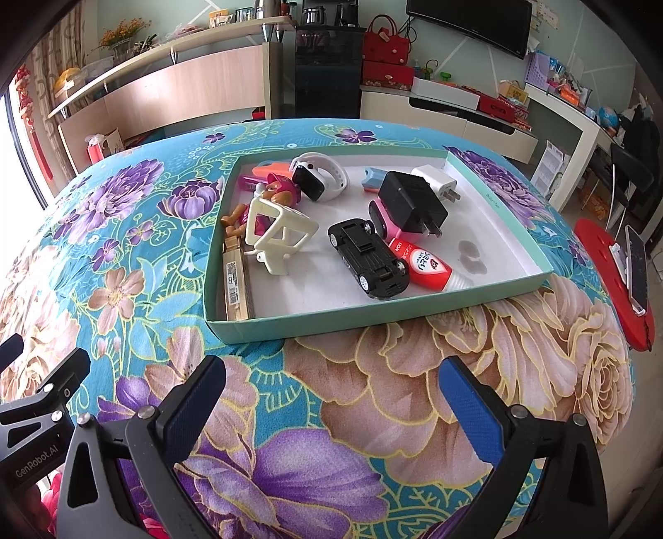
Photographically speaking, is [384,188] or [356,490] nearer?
[356,490]

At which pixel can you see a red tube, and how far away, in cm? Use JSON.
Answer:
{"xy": [427, 263], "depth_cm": 18.0}

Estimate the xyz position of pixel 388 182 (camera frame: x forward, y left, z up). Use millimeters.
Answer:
(202, -50, 89)

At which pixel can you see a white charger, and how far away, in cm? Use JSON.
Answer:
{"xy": [435, 178], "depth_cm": 24.7}

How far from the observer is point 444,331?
0.555ft

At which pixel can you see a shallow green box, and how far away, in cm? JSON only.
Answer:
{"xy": [265, 330], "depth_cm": 15.0}

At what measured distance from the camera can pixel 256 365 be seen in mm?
153

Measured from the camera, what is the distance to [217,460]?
113mm

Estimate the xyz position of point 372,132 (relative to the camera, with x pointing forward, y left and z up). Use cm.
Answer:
(37.7, -7.3, 26.2)

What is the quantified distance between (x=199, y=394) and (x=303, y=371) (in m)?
0.09

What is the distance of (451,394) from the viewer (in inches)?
3.57

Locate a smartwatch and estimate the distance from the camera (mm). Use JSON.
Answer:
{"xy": [317, 176], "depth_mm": 225}

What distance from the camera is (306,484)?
10.9 centimetres

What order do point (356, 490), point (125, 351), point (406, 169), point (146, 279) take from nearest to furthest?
1. point (356, 490)
2. point (125, 351)
3. point (146, 279)
4. point (406, 169)

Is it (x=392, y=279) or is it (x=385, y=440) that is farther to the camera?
(x=392, y=279)

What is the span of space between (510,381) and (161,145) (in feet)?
2.10

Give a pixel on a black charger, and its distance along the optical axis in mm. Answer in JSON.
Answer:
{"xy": [412, 203], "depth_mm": 179}

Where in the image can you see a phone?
(636, 265)

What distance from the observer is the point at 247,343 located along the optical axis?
162 millimetres

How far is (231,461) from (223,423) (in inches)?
0.95

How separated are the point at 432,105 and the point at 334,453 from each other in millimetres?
1561

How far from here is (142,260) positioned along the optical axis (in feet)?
0.66

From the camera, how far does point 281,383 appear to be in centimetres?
14.6
